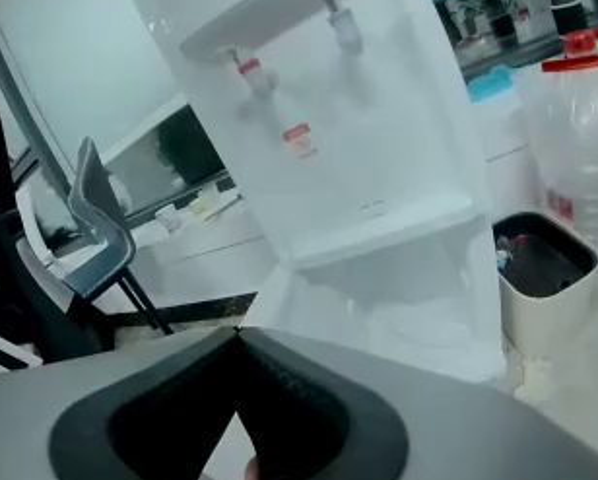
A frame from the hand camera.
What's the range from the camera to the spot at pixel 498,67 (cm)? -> That's 72.0cm.
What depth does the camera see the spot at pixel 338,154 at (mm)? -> Approximately 359mm.
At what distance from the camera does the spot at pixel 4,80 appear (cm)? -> Roughly 92.7cm.
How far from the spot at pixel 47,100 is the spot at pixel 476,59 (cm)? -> I get 195.9cm.
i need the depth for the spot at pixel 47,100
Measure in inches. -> I'd estimate 41.7in.
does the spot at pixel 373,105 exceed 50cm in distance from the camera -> no
